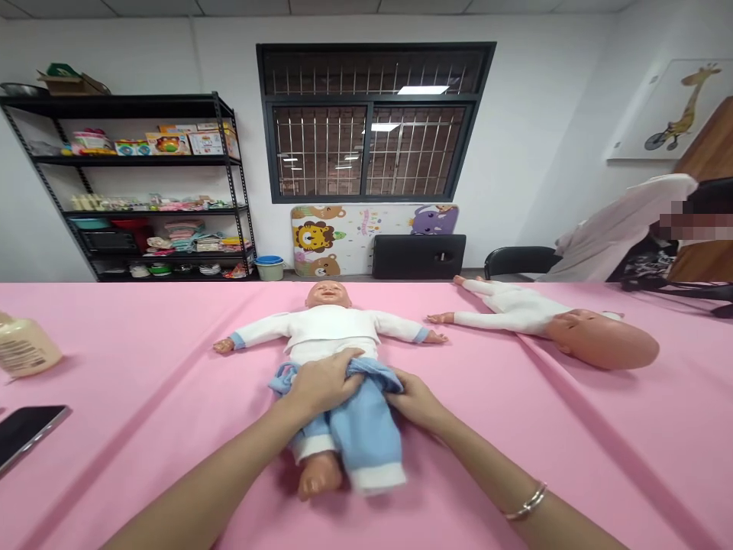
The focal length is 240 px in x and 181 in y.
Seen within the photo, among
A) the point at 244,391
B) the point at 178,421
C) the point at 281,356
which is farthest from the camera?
the point at 281,356

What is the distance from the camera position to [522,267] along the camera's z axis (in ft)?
4.678

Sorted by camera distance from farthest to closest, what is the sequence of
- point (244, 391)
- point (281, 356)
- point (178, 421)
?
point (281, 356) → point (244, 391) → point (178, 421)

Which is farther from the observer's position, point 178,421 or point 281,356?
point 281,356

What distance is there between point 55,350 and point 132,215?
7.081ft

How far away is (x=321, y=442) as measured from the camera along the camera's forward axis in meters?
0.283

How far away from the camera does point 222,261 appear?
2.112m

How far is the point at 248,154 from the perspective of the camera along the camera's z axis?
1927mm

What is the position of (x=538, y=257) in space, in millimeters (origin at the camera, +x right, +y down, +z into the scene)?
(804, -112, 1381)

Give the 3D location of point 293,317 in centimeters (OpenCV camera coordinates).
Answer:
(-16.3, 12.4, 51.7)

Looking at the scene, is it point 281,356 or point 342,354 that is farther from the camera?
point 281,356

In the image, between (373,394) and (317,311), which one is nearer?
(373,394)

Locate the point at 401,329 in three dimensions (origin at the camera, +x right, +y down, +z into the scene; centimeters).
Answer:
(7.0, 15.6, 55.4)

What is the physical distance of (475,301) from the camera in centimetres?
81.5

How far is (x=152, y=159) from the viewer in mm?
1610

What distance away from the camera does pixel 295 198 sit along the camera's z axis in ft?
6.851

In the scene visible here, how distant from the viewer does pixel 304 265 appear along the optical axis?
2301 mm

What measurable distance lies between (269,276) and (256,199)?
37.22 inches

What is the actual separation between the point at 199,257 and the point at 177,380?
2.218 meters

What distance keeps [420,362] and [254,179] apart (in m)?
2.252

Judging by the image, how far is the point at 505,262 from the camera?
1.429 meters

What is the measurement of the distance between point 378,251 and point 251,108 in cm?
188.9

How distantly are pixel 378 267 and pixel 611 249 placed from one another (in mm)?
1700
